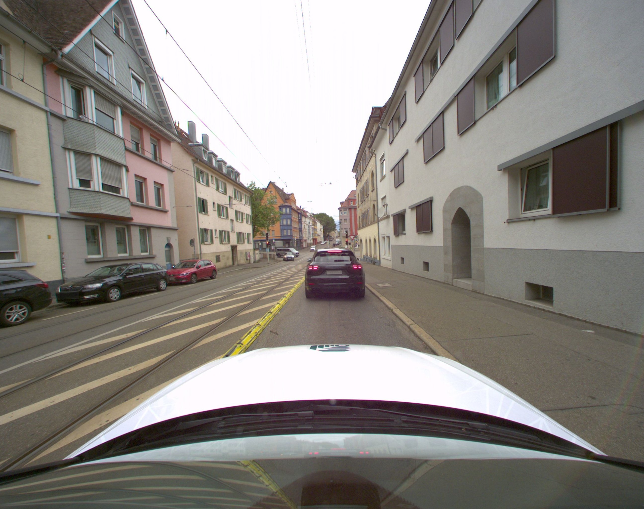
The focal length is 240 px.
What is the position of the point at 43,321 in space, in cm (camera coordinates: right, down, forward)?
(-761, 182, 649)

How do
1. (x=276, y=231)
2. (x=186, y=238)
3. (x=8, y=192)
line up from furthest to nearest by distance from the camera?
(x=276, y=231)
(x=186, y=238)
(x=8, y=192)

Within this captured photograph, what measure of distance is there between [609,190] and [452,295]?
13.0 ft

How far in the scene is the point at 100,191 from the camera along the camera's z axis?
12.3m

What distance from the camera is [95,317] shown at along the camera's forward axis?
21.9 ft

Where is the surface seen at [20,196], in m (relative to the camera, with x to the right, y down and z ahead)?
(-12.11, -2.21, 9.54)

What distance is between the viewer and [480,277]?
6794 mm

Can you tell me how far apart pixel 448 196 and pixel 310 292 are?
5771 millimetres

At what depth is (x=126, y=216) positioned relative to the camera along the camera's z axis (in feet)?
45.0

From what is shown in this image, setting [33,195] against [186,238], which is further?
[186,238]

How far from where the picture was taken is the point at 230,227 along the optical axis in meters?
29.9

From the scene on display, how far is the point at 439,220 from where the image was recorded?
924cm

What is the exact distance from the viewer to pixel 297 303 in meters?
7.33

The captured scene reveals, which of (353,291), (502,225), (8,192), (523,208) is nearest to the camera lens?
(523,208)

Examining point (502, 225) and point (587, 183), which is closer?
point (587, 183)

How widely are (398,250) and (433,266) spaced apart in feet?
16.4

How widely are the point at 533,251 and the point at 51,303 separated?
41.3 feet

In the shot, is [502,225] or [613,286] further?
[502,225]

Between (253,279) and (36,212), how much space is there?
372 inches

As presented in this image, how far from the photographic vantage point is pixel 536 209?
550 centimetres

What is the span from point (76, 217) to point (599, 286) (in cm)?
1808

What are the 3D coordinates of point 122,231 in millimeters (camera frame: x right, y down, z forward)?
(-12499, -1330, 14795)

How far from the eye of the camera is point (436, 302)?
620 centimetres
